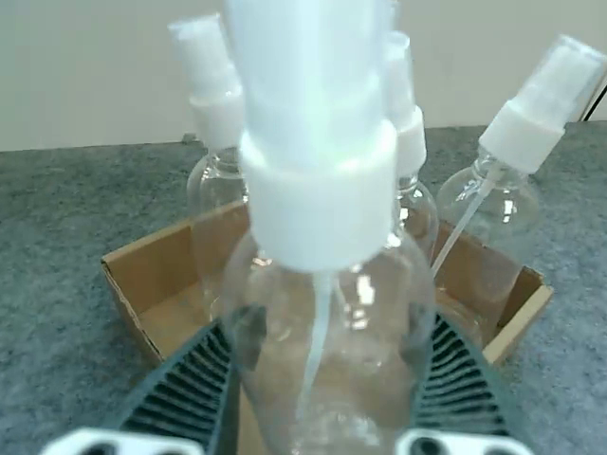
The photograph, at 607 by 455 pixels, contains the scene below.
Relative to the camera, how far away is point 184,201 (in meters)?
0.306

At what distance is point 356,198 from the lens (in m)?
0.072

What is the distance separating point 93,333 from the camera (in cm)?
21.8

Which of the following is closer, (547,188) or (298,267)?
(298,267)

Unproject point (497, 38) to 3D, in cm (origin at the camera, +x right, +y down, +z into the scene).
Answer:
(15.5, -16.1, 36.5)

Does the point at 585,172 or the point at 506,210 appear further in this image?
the point at 585,172

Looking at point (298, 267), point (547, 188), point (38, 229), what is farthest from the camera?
point (547, 188)

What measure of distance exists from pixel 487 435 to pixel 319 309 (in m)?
0.038

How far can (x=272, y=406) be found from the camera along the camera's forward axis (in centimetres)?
9.8

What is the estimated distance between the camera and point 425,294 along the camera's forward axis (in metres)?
0.099

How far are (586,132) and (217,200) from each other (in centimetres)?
42.3

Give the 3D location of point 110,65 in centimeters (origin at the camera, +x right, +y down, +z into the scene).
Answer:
(-15.4, -12.2, 32.3)

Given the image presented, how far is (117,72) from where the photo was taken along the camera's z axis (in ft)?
1.073

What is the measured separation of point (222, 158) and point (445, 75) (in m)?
0.289

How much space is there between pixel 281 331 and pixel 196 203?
95 mm

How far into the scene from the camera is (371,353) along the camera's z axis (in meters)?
0.091

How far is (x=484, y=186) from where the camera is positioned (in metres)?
0.162
